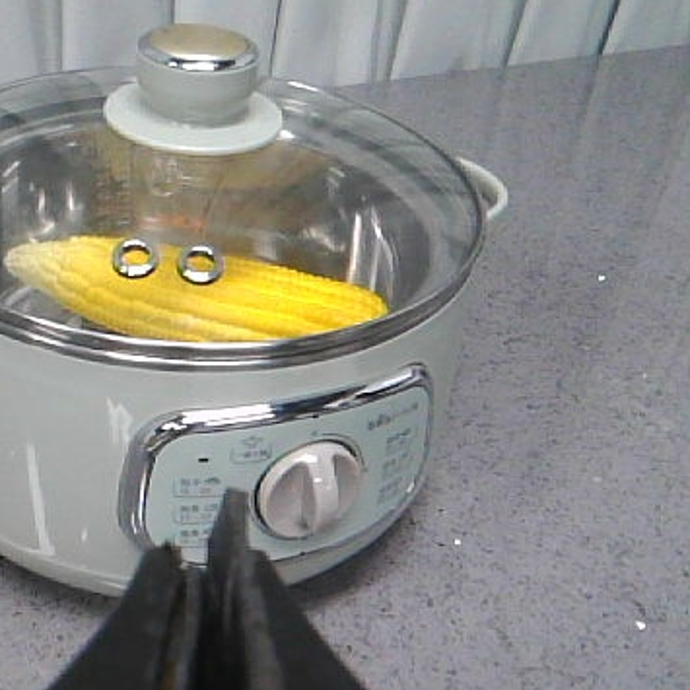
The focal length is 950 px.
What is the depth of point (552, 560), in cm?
42.7
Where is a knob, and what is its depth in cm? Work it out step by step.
Pixel: (311, 486)
Endpoints: (269, 529), (348, 449)
Apparent size = √((348 - 269)² + (529 - 449)²) = 112 px
Actual size ≈ 3.9 cm
Depth = focal length × actual size / apparent size = 950 × 3.9 / 112 = 33.1 cm
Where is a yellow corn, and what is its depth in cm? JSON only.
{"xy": [259, 298], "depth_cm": 40.8}
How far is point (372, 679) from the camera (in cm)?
37.1
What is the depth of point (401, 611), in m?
0.398
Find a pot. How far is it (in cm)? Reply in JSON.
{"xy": [82, 444], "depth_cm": 32.1}
